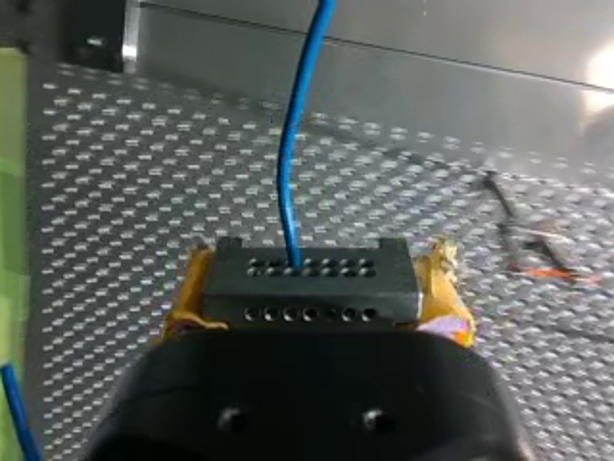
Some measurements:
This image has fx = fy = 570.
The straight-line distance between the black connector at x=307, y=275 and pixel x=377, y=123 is 33 cm.
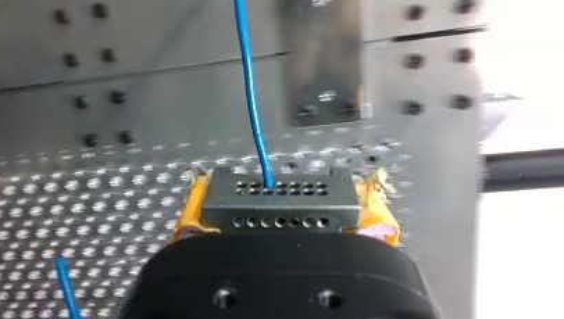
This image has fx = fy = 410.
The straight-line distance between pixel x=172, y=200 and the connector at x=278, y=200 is 24 cm.
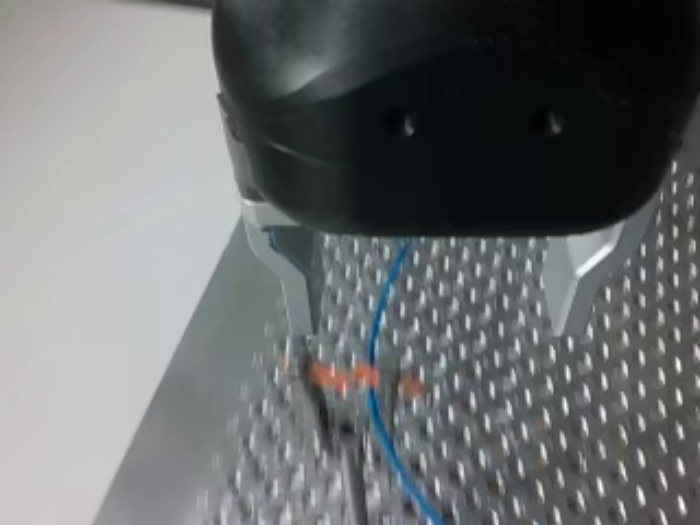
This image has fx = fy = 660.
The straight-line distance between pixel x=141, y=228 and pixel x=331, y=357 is 17 cm.
